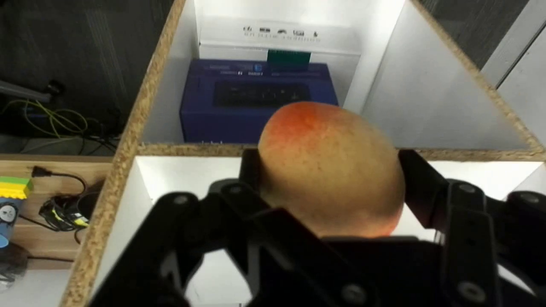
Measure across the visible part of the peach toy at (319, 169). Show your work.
Actual size ≈ 6.4 cm
Edge pixels: (262, 169), (400, 170)
Size in the image = √((400 − 262)² + (170 − 169)²) = 138 px
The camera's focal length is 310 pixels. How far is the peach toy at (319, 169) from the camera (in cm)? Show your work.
Distance = focal length × actual size / size in the image = 310 × 6.4 / 138 = 14.4 cm
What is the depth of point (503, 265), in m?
0.116
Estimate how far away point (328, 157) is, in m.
0.136
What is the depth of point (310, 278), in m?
0.071
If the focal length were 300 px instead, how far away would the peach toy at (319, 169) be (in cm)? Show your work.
Distance = focal length × actual size / size in the image = 300 × 6.4 / 138 = 13.9 cm
